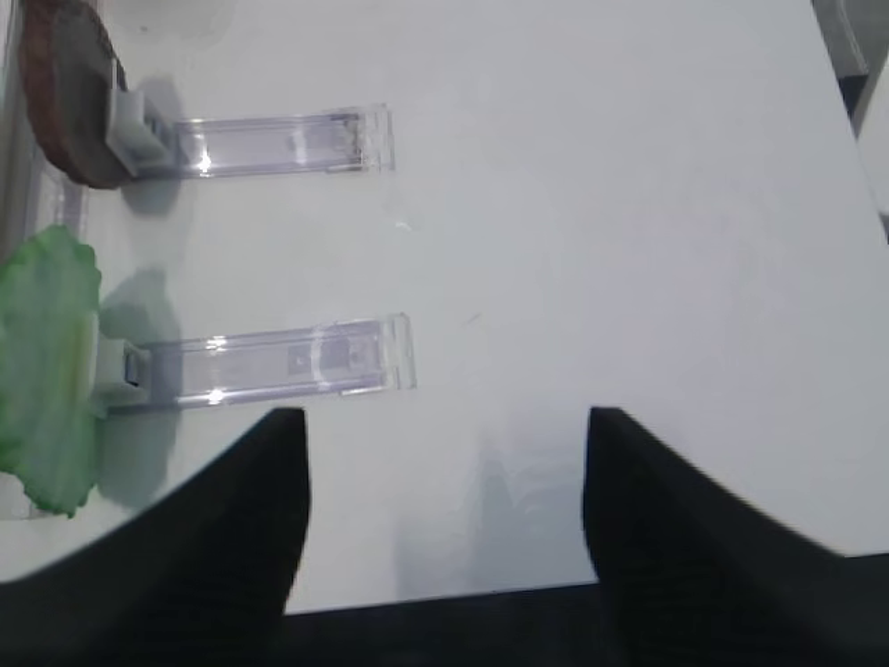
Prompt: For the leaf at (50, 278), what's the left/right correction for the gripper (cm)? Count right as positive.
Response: -15.7

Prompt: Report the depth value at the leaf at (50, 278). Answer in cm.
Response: 27.2

